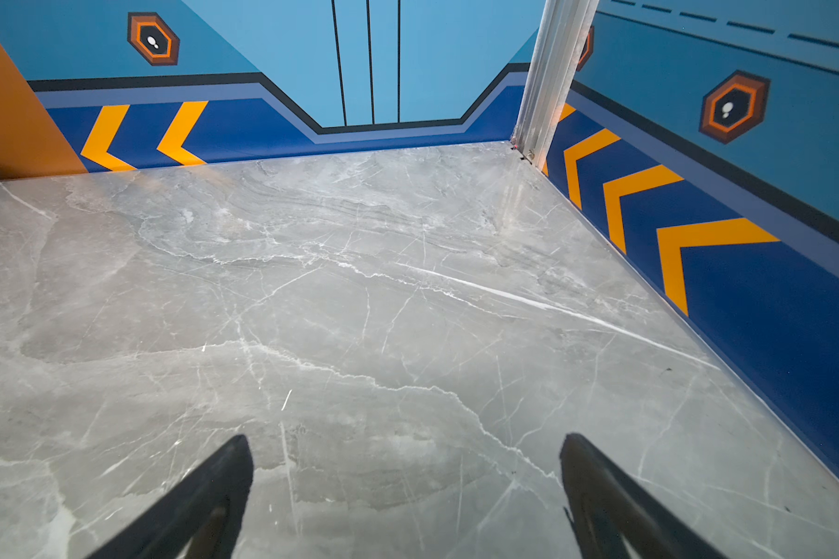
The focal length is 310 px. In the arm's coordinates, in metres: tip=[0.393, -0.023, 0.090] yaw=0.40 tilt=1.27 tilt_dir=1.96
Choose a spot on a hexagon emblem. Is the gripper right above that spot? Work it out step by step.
Hexagon emblem: at (734, 103)
Spot straight below the gripper: (399, 511)
Gap right in the image ≈ 0.256 m
Gap up in the image ≈ 0.221 m
Image right, in the arm's axes = (cos(yaw), sin(yaw)) = (cos(0.40), sin(0.40)) = (0.921, 0.389)
Image up, in the arm's axes = (-sin(yaw), cos(yaw)) = (-0.389, 0.921)
Move = gap right × image right + gap up × image up = 0.256 × (0.921, 0.389) + 0.221 × (-0.389, 0.921) = (0.150, 0.303) m
Goal = tip + move = (0.393, -0.023) + (0.150, 0.303) = (0.543, 0.280) m
Length of the move = √(0.150² + 0.303²) = 0.338 m
Lined up (within 0.02 m)? 0.338 ≥ 0.02, so no
